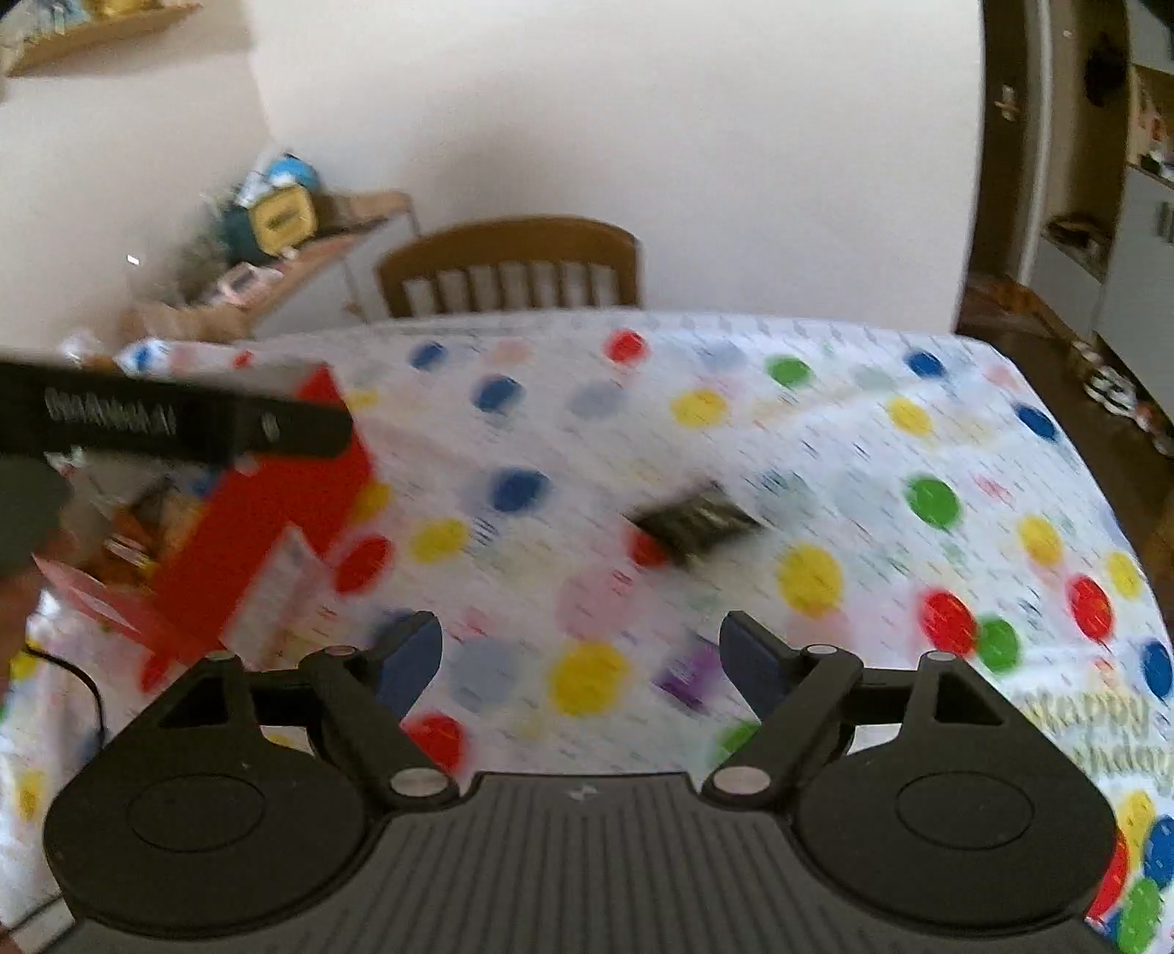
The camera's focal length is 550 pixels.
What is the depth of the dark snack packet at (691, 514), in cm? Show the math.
Actual span ≈ 3.8 cm
Endpoints: (682, 494), (709, 552)
Apparent span = √((709 − 682)² + (552 − 494)²) = 64 px
Distance = focal length × actual span ÷ apparent span = 550 × 3.8 ÷ 64 = 32.7 cm
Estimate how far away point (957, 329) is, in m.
1.886
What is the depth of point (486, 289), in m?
0.897
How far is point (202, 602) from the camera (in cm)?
24.5
